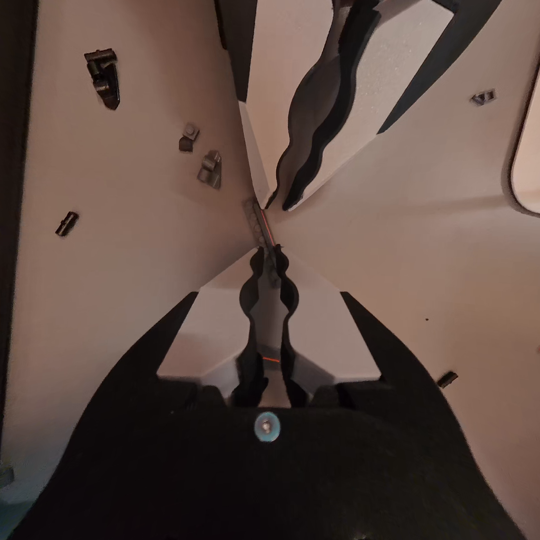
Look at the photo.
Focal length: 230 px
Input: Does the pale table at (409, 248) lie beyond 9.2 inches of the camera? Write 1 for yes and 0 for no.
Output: 0
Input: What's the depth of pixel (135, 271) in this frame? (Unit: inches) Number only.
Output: 5.9
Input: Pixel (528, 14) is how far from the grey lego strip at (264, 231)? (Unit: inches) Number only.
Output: 9.6
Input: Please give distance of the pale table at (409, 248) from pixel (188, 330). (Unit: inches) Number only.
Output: 6.6
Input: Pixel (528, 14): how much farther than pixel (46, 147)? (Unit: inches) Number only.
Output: 0.9
